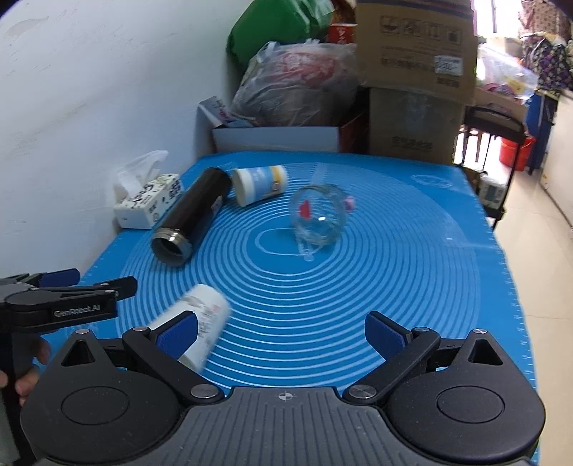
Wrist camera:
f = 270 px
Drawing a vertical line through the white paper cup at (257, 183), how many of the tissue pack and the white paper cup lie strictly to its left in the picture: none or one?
One.
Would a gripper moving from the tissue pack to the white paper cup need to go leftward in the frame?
No.
